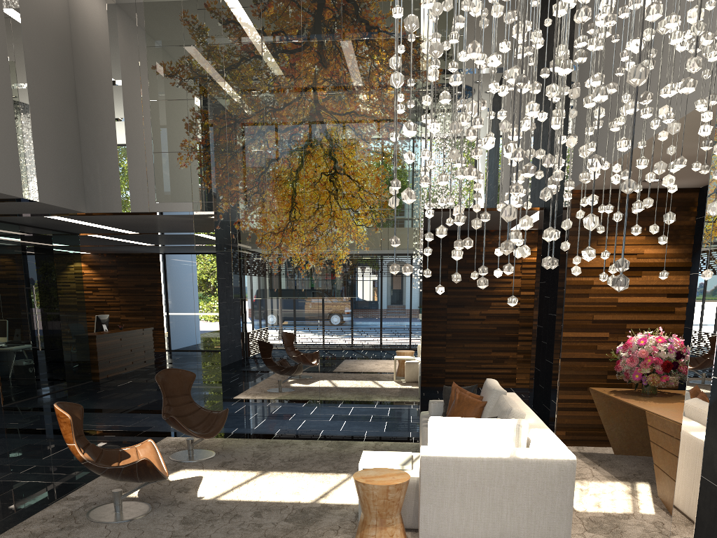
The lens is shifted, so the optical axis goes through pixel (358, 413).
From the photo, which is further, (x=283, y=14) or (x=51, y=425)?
(x=51, y=425)

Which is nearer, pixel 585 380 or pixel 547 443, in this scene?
pixel 547 443

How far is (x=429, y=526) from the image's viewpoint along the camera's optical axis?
417 cm

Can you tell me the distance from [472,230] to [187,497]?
7559 mm

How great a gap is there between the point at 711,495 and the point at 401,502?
181cm

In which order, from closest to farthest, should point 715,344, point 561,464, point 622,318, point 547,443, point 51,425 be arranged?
1. point 715,344
2. point 561,464
3. point 547,443
4. point 622,318
5. point 51,425

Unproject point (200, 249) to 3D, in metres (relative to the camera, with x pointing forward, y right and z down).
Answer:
(7.32, -1.91, -1.99)

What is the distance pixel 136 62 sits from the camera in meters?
7.83

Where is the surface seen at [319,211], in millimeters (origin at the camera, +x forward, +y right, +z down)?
(7099, -457, -2376)

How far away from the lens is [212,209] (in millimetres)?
7208

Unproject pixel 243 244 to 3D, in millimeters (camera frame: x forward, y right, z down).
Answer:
(7256, -1384, -2042)

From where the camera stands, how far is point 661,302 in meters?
6.52

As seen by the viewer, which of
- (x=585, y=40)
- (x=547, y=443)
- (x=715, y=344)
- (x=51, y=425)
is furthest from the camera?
(x=51, y=425)

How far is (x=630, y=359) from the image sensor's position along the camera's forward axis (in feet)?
19.1

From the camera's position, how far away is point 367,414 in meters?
8.48

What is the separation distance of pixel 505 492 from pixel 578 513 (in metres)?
1.13

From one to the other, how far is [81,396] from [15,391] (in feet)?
3.24

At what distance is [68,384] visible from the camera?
36.3 ft

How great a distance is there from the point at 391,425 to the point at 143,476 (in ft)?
13.1

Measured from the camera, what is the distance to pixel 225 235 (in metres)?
7.26

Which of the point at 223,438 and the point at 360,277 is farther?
the point at 360,277

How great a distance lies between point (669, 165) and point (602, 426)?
16.0ft

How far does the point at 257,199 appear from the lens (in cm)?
714
